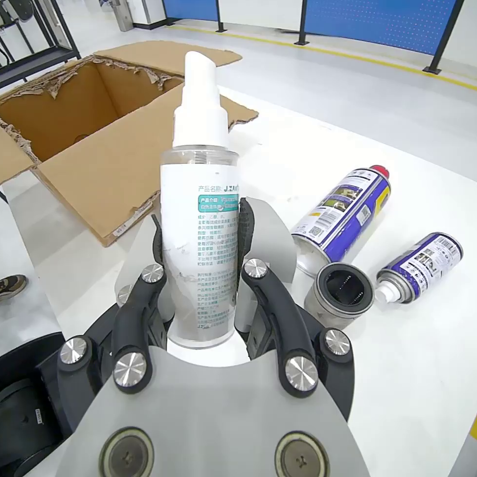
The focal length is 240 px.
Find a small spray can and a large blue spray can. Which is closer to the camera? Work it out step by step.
Small spray can: at (421, 265), depth ≈ 24.6 cm
Large blue spray can: at (345, 213), depth ≈ 27.7 cm
Compare the depths: 24.6 < 27.7
Closer: small spray can
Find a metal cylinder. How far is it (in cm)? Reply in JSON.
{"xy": [345, 295], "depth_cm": 24.1}
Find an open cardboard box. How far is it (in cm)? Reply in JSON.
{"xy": [71, 122], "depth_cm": 50.3}
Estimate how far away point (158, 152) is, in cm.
25.3
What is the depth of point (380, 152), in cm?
42.8
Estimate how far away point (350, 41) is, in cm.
247.5
